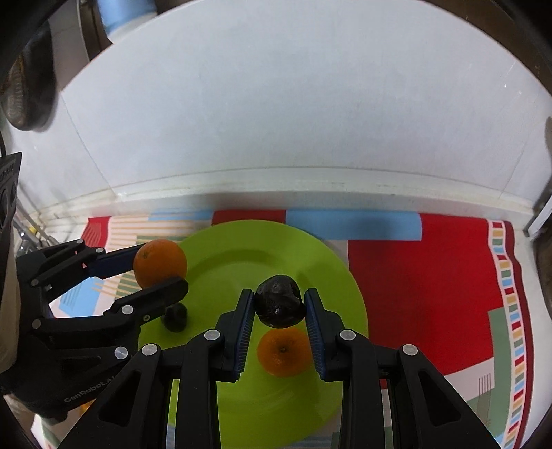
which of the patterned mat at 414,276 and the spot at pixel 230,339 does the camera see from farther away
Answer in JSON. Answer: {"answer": "patterned mat at 414,276"}
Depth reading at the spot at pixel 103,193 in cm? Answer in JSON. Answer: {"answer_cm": 25.9}
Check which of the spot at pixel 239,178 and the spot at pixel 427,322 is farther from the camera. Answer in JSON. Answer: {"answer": "spot at pixel 239,178"}
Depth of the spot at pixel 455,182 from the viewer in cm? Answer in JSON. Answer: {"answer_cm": 18.4}
